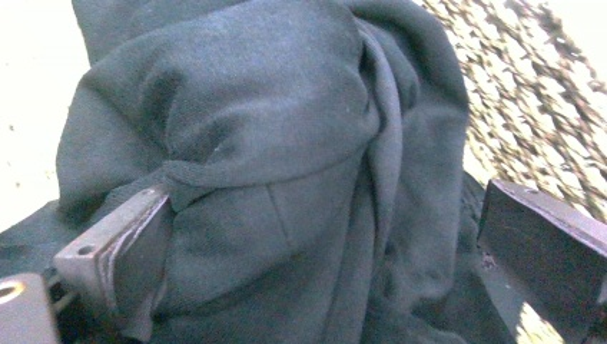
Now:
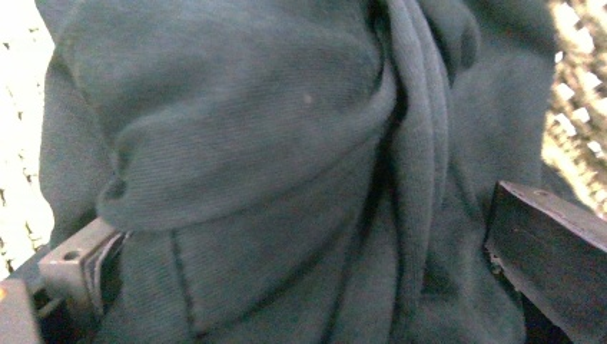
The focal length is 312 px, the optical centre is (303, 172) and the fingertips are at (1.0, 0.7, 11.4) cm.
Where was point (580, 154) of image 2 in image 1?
[497, 172]
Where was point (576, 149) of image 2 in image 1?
[495, 169]
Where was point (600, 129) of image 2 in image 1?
[508, 153]
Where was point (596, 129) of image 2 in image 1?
[505, 153]
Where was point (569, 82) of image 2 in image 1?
[485, 118]
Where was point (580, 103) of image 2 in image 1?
[494, 135]
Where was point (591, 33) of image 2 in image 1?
[497, 85]
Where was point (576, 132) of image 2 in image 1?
[493, 156]
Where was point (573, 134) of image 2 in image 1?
[492, 157]
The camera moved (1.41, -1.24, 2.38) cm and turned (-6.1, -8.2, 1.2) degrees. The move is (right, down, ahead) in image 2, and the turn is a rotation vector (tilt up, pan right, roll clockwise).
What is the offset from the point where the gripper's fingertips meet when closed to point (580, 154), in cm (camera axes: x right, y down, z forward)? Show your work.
Match in image 1: (497, 172)
Lens distortion: small
Without the rotation = (497, 172) rotated by (6.1, 8.2, -1.2) degrees = (567, 132)
Shift in y = 132 - 154 = -22 px
Pixels from centre = 132 - 172 = -40 px
Depth = (focal length * move down - pixels from centre * move ahead) / shift = (312 * (-1.24) - (-40) * 2.38) / (-22) = (-386.88 - (-95.2)) / (-22) = -291.68 / (-22) = 13.3 cm
Right of the camera = (x - centre x) * depth / focal length = (580 - 303) * 13.3 / 312 = 11.8 cm
Down from the camera = (y - centre y) * depth / focal length = (154 - 172) * 13.3 / 312 = -0.8 cm
From the fingertips = (right, down, depth) - fingertips = (11.8, -0.8, 13.3) - (1.0, 0.7, 11.4) = (10.8, -1.5, 1.9) cm
If I closed now, would that point be between the fingertips? no
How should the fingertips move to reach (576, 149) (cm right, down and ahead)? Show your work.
Match in image 1: (495, 169)
Lens distortion: small
Without the rotation = (495, 169) rotated by (6.1, 8.2, -1.2) degrees = (564, 128)
Shift in y = 128 - 149 = -21 px
Pixels from centre = 128 - 172 = -44 px
Depth = (focal length * move down - pixels from centre * move ahead) / shift = (312 * (-1.24) - (-44) * 2.38) / (-21) = (-386.88 - (-104.72)) / (-21) = -282.16 / (-21) = 13.4 cm
Right of the camera ≈ 11.9 cm
Down from the camera ≈ -1.0 cm
From the fingertips = (right, down, depth) - fingertips = (11.9, -1.0, 13.4) - (1.0, 0.7, 11.4) = (10.9, -1.7, 2.0) cm
If I closed now, would that point be between the fingertips? no
